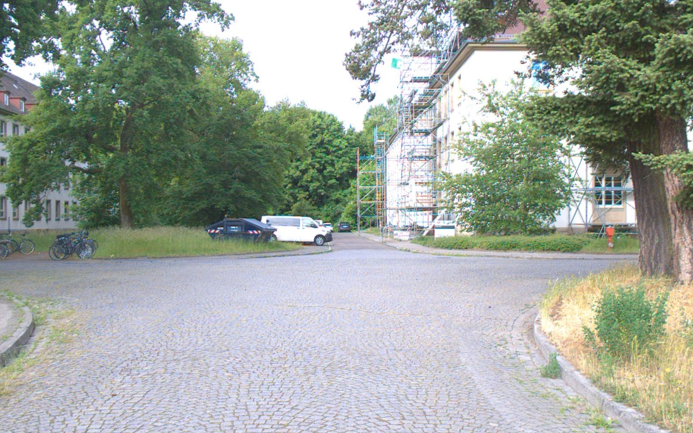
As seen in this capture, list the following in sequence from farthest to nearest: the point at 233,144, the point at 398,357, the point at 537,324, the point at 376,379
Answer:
the point at 233,144 > the point at 537,324 > the point at 398,357 > the point at 376,379

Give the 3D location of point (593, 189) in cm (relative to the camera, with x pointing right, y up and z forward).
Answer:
(1545, 162, 4732)

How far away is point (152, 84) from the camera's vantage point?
52.1 m

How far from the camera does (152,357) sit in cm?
888

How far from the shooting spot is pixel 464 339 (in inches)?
394

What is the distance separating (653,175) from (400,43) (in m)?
5.46

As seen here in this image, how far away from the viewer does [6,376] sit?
8.09 m

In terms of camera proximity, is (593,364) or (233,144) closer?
(593,364)

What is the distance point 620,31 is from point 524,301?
5.55 meters

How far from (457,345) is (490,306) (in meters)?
4.46

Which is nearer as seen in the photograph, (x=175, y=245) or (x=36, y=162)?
(x=175, y=245)

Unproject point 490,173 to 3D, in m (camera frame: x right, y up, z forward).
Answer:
(7.67, 2.17, 40.30)

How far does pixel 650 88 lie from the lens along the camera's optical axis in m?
11.7

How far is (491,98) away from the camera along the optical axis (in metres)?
42.6

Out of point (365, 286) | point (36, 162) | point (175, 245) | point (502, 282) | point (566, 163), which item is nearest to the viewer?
point (365, 286)

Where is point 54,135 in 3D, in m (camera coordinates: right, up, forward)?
(-20.48, 5.40, 52.92)

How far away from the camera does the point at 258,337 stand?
33.5 feet

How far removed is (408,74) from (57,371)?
2151 inches

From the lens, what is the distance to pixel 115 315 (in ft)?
42.3

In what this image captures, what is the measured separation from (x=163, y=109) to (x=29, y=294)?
3701 cm

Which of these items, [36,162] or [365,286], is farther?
[36,162]

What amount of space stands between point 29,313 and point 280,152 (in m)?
58.5

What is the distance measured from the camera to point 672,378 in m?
6.55
